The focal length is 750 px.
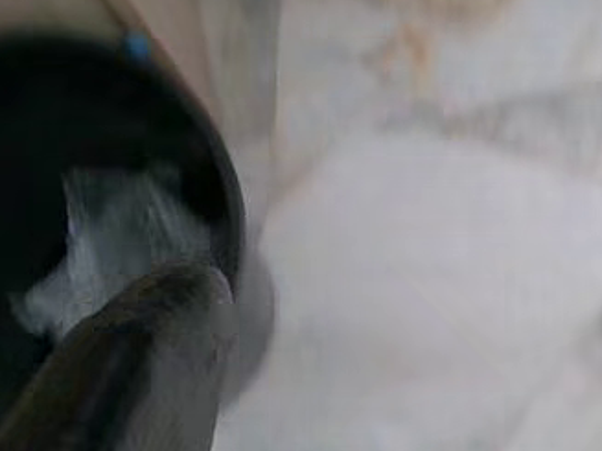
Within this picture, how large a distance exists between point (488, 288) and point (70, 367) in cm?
63.7

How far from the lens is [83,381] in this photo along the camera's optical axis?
6.9cm

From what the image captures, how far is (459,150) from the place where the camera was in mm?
717

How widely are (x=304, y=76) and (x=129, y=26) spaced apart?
24.4cm

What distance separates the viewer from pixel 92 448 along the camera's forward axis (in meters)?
0.06

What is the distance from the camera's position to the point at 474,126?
2.368 ft

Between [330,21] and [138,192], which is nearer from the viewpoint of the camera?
[138,192]

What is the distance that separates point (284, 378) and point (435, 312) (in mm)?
151

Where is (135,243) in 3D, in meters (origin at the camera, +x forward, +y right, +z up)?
(0.666, -0.143, -0.016)

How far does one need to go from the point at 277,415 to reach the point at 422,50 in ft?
1.27

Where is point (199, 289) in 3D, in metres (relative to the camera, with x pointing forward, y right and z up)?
(0.093, -0.012, -0.008)

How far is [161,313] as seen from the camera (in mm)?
81

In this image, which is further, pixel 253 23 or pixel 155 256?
pixel 253 23

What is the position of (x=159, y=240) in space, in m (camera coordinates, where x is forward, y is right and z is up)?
(0.646, -0.119, -0.012)

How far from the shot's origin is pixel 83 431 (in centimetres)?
6.4

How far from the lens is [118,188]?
0.65m

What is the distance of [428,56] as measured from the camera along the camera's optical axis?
2.452 ft

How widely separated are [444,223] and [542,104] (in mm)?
159

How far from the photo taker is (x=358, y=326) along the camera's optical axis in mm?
682

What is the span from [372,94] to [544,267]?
0.24m
